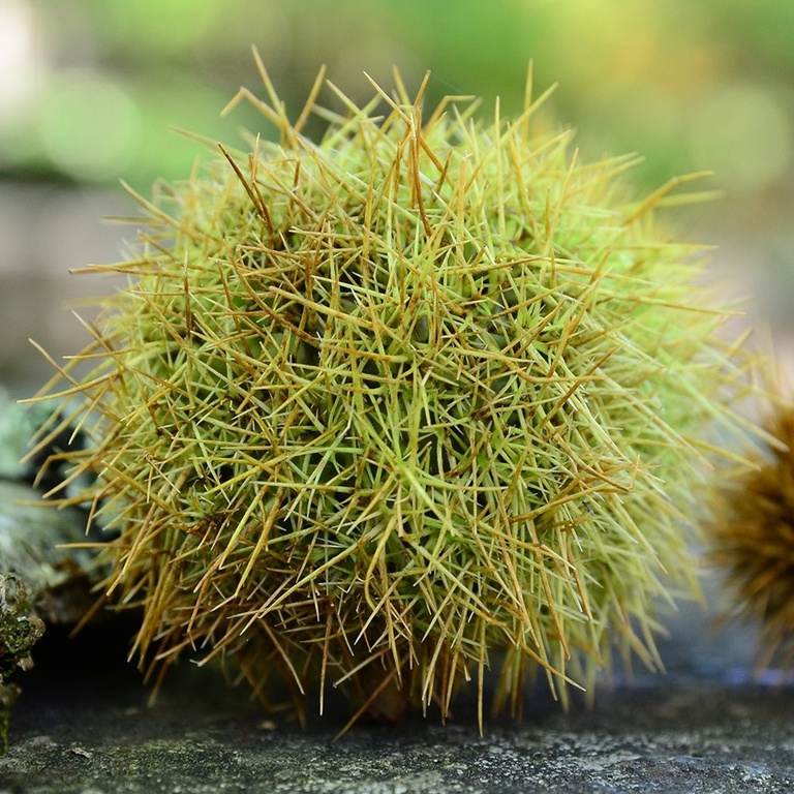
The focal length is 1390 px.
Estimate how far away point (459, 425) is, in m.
0.139
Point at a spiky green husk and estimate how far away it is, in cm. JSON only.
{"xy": [403, 408], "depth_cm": 13.8}
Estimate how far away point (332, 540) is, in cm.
13.9
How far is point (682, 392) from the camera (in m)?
0.152
